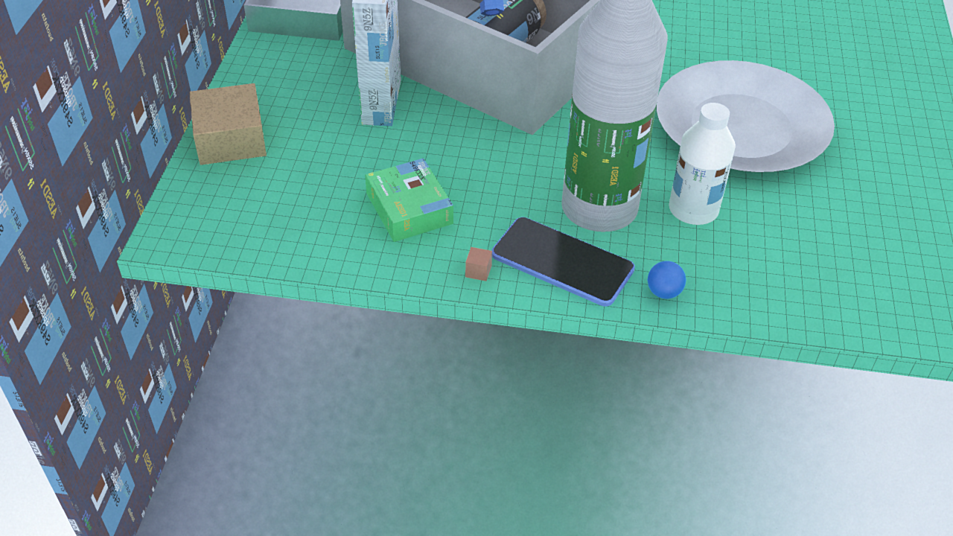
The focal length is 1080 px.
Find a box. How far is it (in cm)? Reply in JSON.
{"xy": [409, 199], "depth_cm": 119.7}
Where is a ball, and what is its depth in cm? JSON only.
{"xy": [666, 279], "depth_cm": 111.5}
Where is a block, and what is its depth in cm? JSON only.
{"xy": [478, 263], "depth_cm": 114.1}
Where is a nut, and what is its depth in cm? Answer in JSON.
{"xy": [491, 7], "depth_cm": 133.3}
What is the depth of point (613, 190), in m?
1.164
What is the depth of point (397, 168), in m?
1.232
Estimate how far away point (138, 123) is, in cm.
164.1
